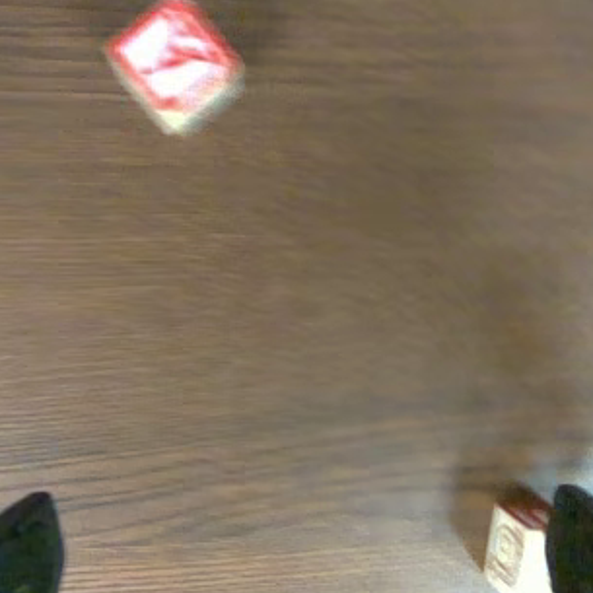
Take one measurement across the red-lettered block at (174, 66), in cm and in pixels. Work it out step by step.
Physical size ≈ 3.5 cm
Edge pixels: (136, 97), (218, 31)
Apparent size = √((218 - 136)² + (97 - 31)²) = 105 px
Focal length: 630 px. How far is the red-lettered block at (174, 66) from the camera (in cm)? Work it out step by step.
Distance = focal length × physical size / apparent size = 630 × 3.5 / 105 = 21.0 cm
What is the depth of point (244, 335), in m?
0.245
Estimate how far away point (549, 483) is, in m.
0.263
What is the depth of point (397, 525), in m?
0.254
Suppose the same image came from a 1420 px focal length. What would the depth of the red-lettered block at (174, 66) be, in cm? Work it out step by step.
Distance = focal length × physical size / apparent size = 1420 × 3.5 / 105 = 47.3 cm
